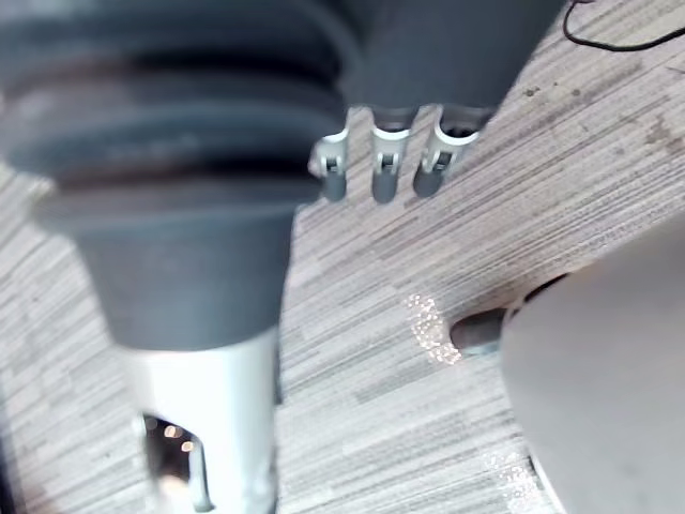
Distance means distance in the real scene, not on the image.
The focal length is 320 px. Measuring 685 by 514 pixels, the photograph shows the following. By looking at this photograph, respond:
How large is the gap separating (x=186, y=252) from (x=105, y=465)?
1087 mm

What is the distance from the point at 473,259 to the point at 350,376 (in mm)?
304

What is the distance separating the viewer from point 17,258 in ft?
3.481

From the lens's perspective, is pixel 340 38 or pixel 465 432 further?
pixel 465 432

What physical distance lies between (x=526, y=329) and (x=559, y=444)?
0.168 ft

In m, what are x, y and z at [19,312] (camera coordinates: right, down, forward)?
(-1.025, 0.136, 1.024)

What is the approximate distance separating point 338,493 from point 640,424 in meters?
0.614

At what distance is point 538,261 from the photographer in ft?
1.687

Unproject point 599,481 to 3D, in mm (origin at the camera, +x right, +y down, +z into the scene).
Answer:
(101, 80, 120)

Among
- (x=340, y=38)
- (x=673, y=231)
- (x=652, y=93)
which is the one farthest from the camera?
(x=652, y=93)

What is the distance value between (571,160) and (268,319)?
627 mm

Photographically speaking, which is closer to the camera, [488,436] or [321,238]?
[488,436]

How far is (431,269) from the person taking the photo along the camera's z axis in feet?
1.865

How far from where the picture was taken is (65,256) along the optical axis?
3.167 ft

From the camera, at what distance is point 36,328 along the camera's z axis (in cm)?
98.3

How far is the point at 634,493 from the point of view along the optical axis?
10.7cm

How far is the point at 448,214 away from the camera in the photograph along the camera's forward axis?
22.38 inches

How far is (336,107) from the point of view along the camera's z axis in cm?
5.0

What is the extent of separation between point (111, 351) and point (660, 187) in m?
1.197

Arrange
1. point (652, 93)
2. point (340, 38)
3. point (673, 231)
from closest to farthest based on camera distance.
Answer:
1. point (340, 38)
2. point (673, 231)
3. point (652, 93)

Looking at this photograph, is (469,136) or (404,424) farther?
(404,424)

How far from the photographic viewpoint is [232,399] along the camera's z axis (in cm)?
6.2

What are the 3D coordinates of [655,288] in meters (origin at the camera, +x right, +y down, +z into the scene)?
(0.107, 0.006, 0.106)
